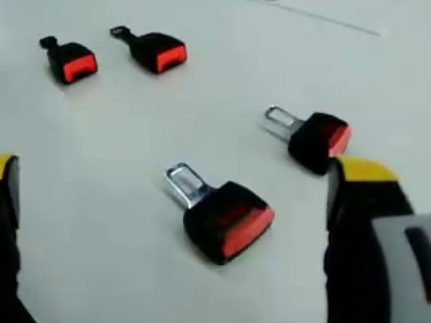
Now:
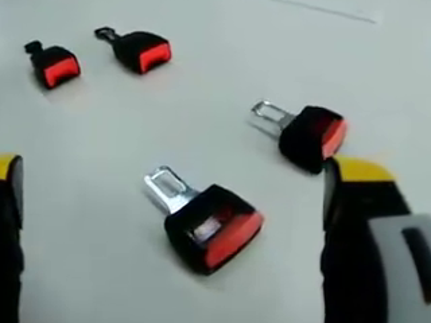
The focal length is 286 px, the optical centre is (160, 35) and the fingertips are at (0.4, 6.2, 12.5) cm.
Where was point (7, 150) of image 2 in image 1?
[8, 148]
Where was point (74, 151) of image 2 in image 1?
[92, 147]
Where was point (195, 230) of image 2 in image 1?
[212, 223]
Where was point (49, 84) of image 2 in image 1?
[66, 79]
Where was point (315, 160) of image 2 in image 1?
[322, 163]
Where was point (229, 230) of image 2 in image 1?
[244, 224]
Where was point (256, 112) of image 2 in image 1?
[268, 116]
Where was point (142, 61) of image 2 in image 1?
[159, 62]
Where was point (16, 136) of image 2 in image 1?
[31, 131]
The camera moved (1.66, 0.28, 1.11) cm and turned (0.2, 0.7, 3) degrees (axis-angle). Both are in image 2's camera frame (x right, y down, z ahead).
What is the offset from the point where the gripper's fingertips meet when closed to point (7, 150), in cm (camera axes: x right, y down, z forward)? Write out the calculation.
Same point in image 1: (8, 148)
Lens distortion: too large to triangulate
Depth: about 23.2 cm
Right of the camera: about -14.9 cm
Down from the camera: about 11.1 cm
From the fingertips = (right, down, depth) - fingertips = (-14.9, 11.1, 23.2) - (0.4, 6.2, 12.5) = (-15.3, 4.9, 10.7) cm
Between the fingers? no
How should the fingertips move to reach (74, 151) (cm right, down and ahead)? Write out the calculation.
Same point in image 1: (92, 147)
Lens distortion: too large to triangulate
Depth: about 23.2 cm
Right of the camera: about -7.7 cm
Down from the camera: about 10.4 cm
From the fingertips = (right, down, depth) - fingertips = (-7.7, 10.4, 23.2) - (0.4, 6.2, 12.5) = (-8.1, 4.2, 10.7) cm
Between the fingers? no
